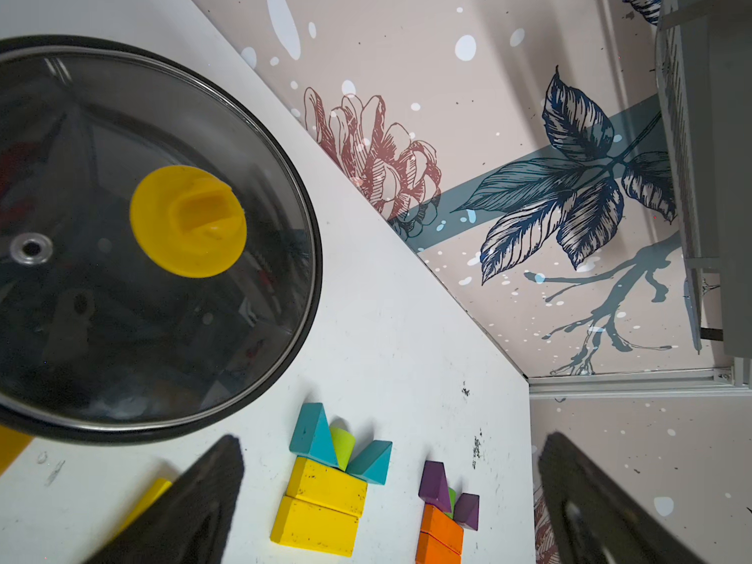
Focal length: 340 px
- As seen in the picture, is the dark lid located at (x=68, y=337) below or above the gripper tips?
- above
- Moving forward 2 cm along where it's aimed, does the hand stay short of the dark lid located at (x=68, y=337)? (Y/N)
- Y
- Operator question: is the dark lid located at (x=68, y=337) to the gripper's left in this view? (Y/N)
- Y
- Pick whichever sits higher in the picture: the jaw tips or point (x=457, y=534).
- the jaw tips
